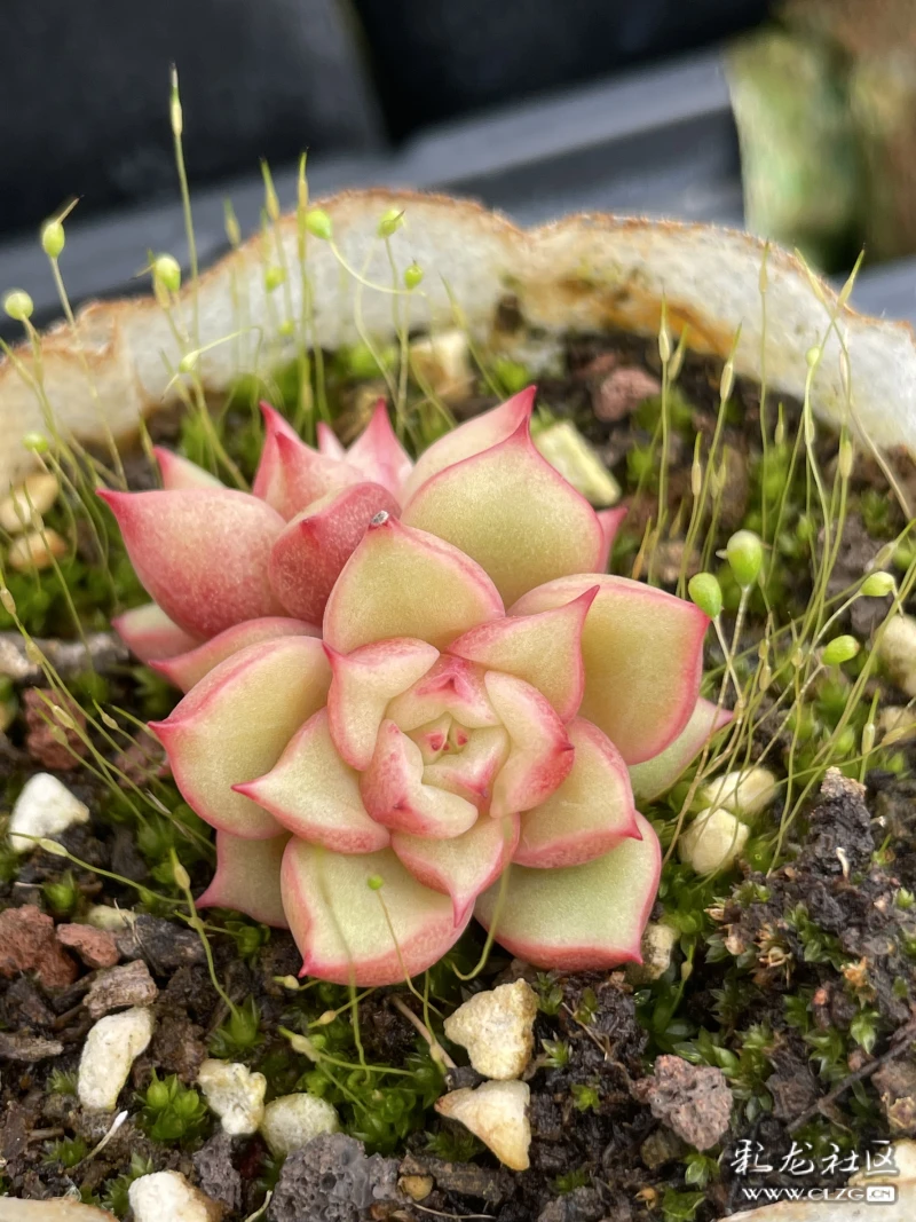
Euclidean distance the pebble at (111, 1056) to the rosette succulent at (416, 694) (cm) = 2
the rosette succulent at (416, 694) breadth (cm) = 3
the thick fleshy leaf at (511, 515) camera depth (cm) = 8
